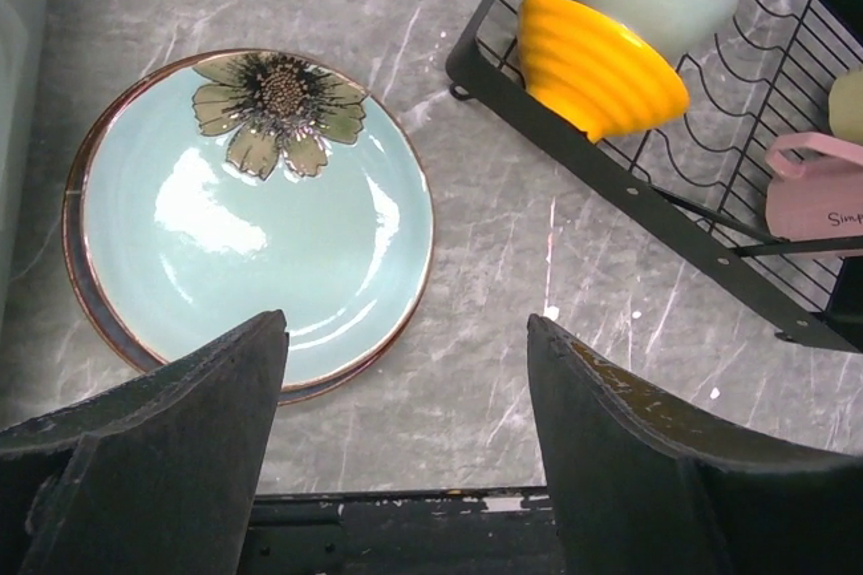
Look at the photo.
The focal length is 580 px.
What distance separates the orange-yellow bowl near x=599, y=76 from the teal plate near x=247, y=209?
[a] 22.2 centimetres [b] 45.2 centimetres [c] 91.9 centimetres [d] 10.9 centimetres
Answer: a
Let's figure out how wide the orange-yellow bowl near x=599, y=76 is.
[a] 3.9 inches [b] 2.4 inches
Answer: b
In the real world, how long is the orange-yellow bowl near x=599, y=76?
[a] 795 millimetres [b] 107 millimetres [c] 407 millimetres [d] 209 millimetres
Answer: b
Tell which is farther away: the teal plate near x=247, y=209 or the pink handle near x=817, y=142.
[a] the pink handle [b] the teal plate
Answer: a
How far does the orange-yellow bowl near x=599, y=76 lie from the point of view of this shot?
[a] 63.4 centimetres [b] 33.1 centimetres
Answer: b
